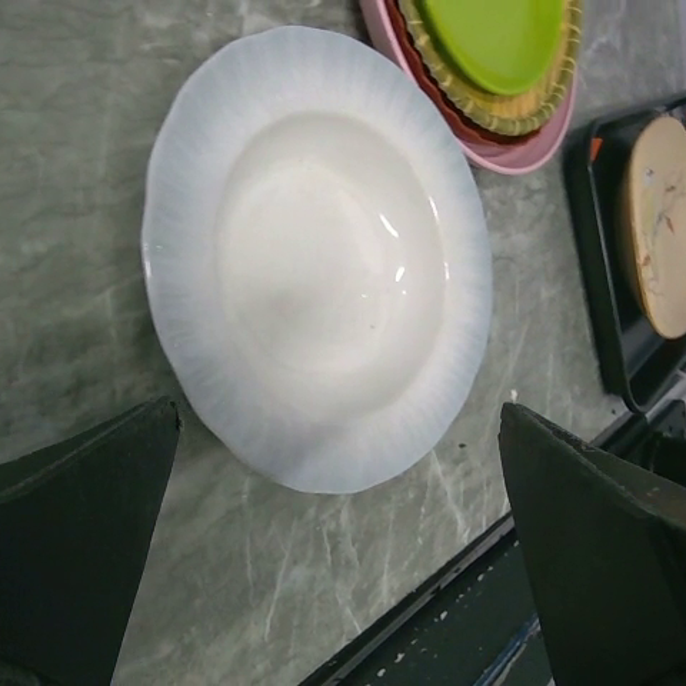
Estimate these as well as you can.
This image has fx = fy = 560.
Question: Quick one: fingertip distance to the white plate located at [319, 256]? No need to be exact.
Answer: About 12 centimetres straight-line.

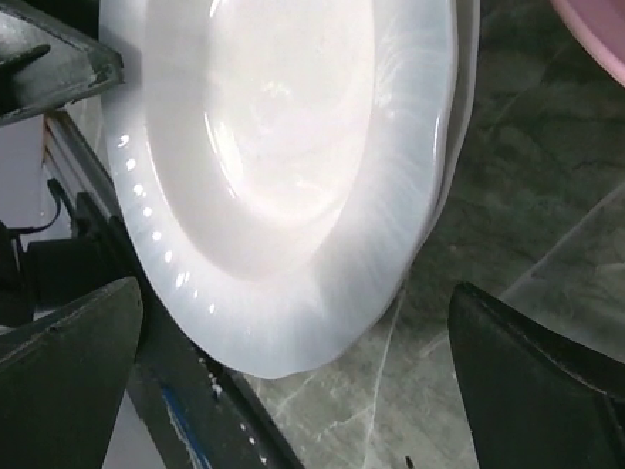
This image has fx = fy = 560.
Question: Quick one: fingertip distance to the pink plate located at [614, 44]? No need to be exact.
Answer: About 9 centimetres straight-line.

